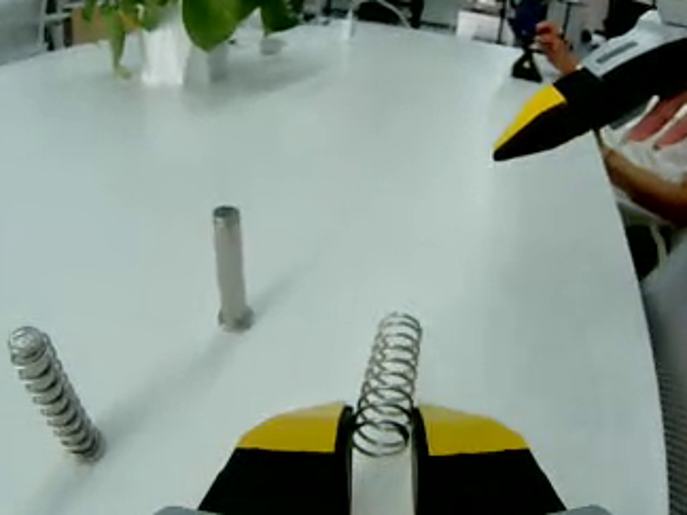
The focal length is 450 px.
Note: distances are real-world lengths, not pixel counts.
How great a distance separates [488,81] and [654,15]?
632mm

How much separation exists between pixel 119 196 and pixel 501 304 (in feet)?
0.874

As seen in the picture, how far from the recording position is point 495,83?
75.9 centimetres

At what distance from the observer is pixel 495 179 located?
374 mm

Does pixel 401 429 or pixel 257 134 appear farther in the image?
pixel 257 134

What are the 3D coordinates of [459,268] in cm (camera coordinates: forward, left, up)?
(25.9, -6.8, -0.7)

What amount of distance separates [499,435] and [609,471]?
102mm

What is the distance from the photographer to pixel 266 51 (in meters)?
0.800

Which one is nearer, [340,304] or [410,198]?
[340,304]

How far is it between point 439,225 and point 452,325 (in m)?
0.099

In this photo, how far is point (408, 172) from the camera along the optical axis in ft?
1.209

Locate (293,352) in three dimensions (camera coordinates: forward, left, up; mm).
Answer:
(195, 22, -42)

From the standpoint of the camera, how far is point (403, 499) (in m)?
0.140

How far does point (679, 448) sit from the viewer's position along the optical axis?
0.161m

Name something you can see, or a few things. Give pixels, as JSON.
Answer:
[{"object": "loose spring", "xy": [386, 382]}]

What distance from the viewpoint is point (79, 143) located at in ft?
1.235

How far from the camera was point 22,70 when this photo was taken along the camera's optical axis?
68.5 cm

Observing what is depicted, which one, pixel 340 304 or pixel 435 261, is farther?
pixel 435 261
